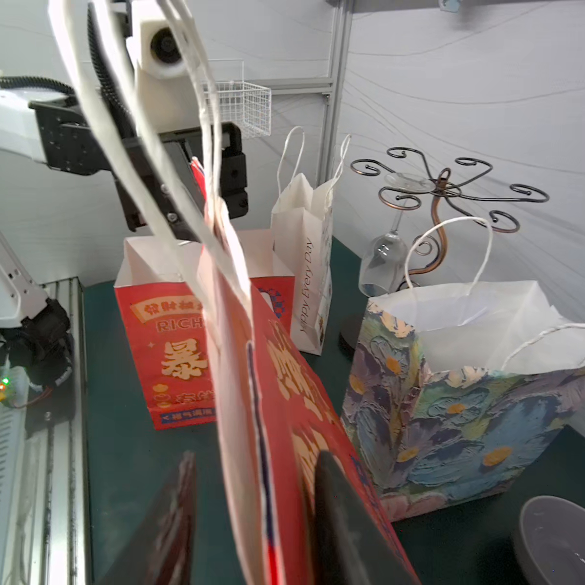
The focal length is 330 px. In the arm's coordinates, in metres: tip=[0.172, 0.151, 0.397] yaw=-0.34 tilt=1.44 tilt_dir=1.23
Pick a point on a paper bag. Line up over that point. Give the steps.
Paper bag: at (159, 307)
Going straight down, the gripper lands: below the picture
Error right in the picture ≈ -0.107 m
Error up in the picture ≈ 0.258 m
Picture right, in the arm's axes = (cos(yaw), sin(yaw)) = (cos(-0.34), sin(-0.34)) = (0.943, -0.333)
Picture up, in the arm's axes = (-sin(yaw), cos(yaw)) = (0.333, 0.943)
Move = error right × picture right + error up × picture up = -0.107 × (0.943, -0.333) + 0.258 × (0.333, 0.943) = (-0.015, 0.279) m
New position = tip + move = (0.172, 0.151) + (-0.015, 0.279) = (0.157, 0.430) m
Length of the move = √((-0.015)² + 0.279²) = 0.279 m
Lined up already (within 0.02 m)? 0.279 ≥ 0.02, so no
